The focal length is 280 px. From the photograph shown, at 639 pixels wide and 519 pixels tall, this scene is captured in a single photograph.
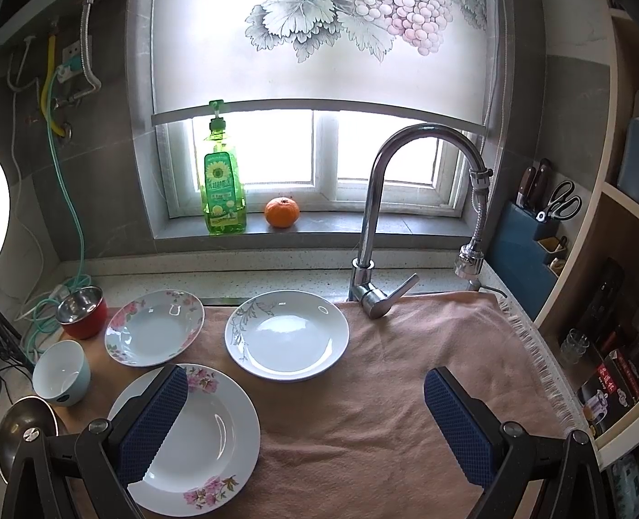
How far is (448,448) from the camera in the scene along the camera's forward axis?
264mm

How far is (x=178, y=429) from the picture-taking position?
10.45 inches

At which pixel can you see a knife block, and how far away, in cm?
(526, 246), 50.5 cm

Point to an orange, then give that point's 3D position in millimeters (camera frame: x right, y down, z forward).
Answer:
(281,213), at (-80, -98, 585)

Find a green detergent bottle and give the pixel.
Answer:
(223, 188)

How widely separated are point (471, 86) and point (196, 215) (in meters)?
0.754

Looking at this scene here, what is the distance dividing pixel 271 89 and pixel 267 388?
537 mm

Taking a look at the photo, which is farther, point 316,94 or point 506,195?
point 506,195

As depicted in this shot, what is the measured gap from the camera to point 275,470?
0.241m

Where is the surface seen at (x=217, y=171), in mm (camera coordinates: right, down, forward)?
(-194, -174, 500)

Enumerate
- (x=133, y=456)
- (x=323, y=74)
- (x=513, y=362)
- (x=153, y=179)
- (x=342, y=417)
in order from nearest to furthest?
(x=133, y=456) → (x=342, y=417) → (x=513, y=362) → (x=323, y=74) → (x=153, y=179)

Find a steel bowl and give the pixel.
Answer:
[15,418]

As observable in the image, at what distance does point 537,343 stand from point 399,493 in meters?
0.390

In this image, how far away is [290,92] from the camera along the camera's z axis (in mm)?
498

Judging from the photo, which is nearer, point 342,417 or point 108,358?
point 342,417

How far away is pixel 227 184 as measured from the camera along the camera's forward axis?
20.49 inches

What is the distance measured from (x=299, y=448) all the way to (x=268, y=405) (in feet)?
0.227

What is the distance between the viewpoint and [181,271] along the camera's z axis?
1.969 feet

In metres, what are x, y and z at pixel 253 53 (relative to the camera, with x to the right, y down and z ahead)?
(-0.123, -0.417, 0.441)

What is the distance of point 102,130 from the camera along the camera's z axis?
1.341 ft

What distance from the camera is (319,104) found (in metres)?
0.514

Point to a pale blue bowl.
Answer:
(61, 372)

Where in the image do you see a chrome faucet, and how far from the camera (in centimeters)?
(369, 223), 42.5 centimeters
